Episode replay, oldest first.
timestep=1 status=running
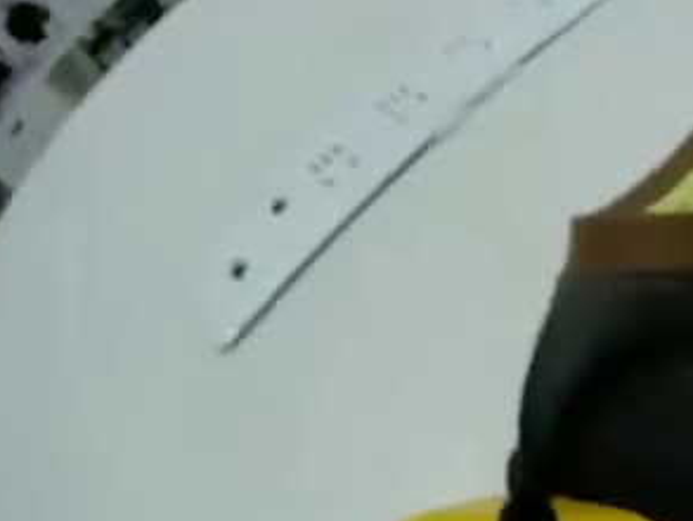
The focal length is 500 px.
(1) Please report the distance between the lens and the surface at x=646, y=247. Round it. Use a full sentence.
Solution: Seen from the camera, the surface at x=646, y=247 lies at a depth of 12 cm.
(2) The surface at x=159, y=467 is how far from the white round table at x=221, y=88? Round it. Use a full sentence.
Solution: The segment joining the white round table at x=221, y=88 and the surface at x=159, y=467 has a length of 25 cm.
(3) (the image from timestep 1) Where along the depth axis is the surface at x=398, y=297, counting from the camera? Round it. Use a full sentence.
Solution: The camera is separated from the surface at x=398, y=297 by 17 cm.
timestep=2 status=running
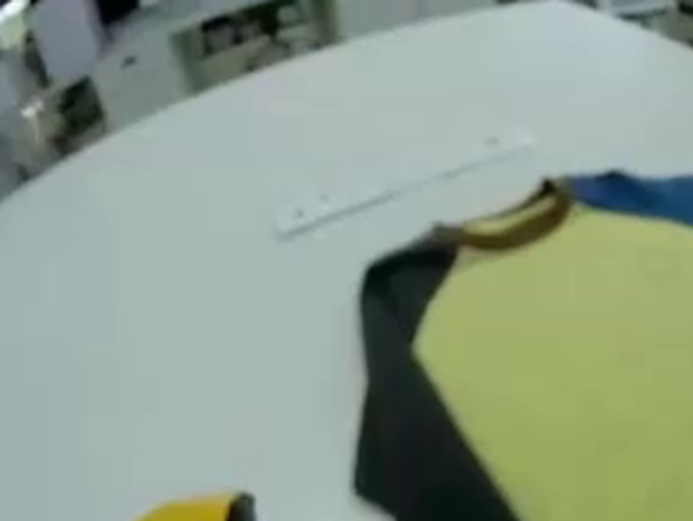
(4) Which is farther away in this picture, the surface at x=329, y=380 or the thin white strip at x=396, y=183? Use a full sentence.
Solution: Looking at the surface at x=329, y=380 and the thin white strip at x=396, y=183, the one further back is the thin white strip at x=396, y=183.
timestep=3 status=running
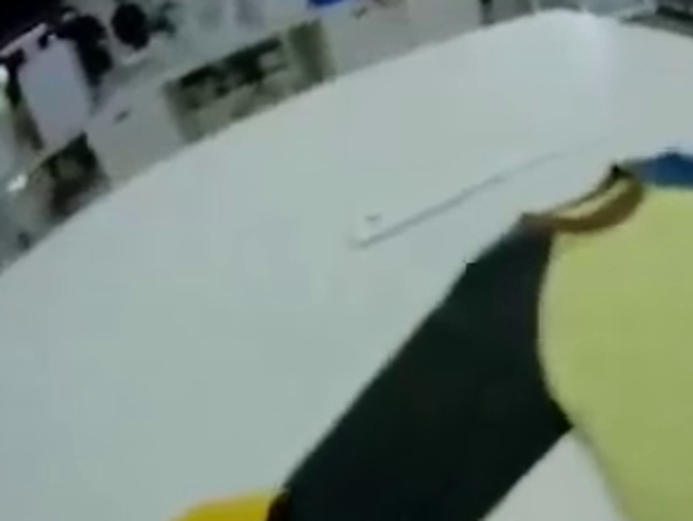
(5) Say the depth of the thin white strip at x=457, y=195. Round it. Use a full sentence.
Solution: The thin white strip at x=457, y=195 appears at a camera distance of 51 cm.
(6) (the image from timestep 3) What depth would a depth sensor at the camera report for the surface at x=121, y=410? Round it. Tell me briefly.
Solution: The depth of the surface at x=121, y=410 is 44 cm.
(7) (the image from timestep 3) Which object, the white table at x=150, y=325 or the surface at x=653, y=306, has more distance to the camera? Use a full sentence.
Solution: In terms of distance to the camera, between the white table at x=150, y=325 and the surface at x=653, y=306 the larger belongs to the white table at x=150, y=325.
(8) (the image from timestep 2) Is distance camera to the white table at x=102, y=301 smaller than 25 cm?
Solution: no
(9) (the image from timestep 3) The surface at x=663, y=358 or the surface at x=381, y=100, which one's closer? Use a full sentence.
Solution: Of the surface at x=381, y=100 and the surface at x=663, y=358, the lower depth value goes to the surface at x=663, y=358.
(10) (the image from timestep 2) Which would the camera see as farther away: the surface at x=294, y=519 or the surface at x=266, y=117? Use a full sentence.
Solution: Looking at the surface at x=294, y=519 and the surface at x=266, y=117, the one further back is the surface at x=266, y=117.
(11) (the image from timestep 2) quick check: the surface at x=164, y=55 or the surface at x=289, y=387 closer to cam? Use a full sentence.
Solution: In the depth comparison of the surface at x=164, y=55 and the surface at x=289, y=387, the closer one is the surface at x=289, y=387.
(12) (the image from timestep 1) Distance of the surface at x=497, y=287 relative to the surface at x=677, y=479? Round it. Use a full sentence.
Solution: The Euclidean distance from the surface at x=677, y=479 to the surface at x=497, y=287 measures 8 cm.
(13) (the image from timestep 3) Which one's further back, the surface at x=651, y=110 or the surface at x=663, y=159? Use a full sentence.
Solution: Depth comparison of the surface at x=651, y=110 and the surface at x=663, y=159: the farther is the surface at x=651, y=110.
